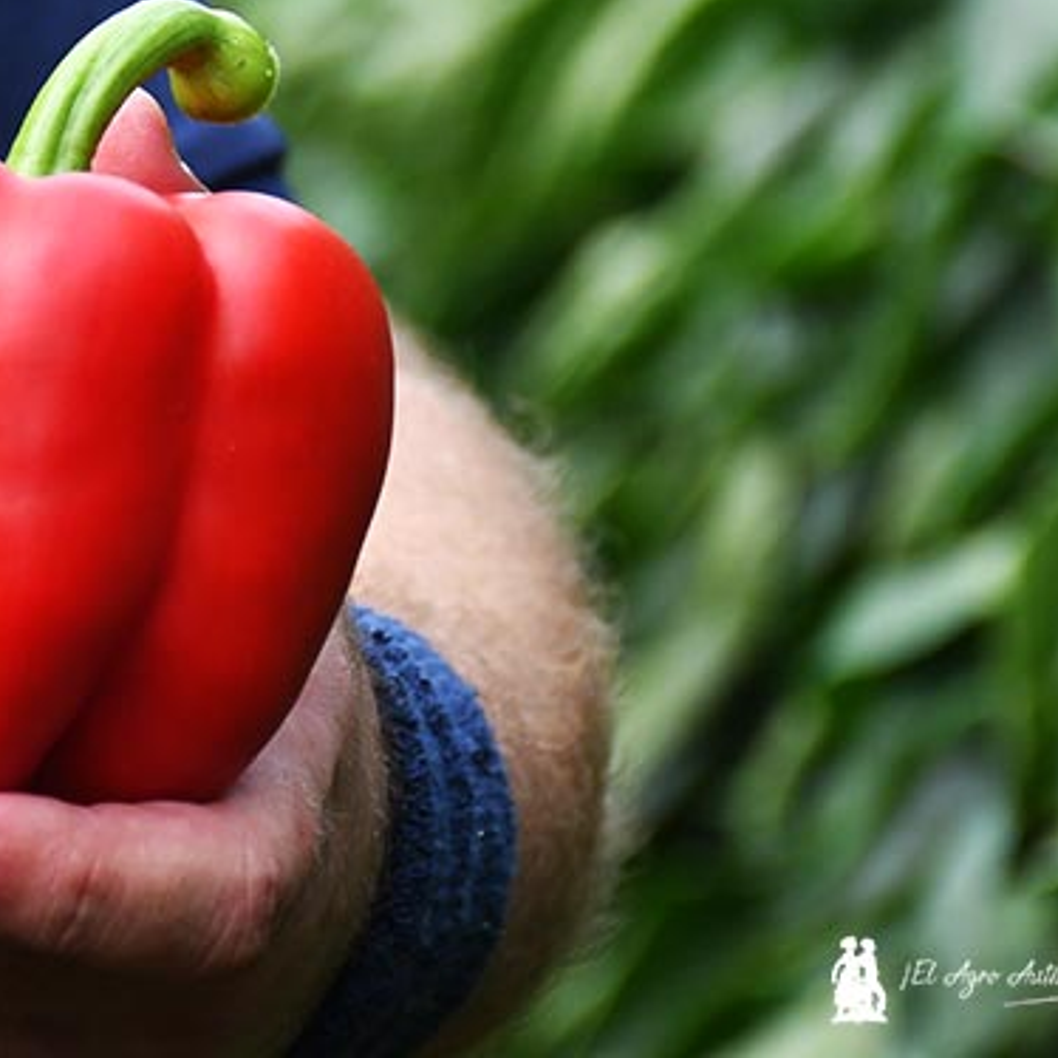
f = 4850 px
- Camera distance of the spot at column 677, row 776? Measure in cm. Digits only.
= 102.6
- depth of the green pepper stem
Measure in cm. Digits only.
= 64.5
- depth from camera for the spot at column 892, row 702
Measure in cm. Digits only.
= 96.1
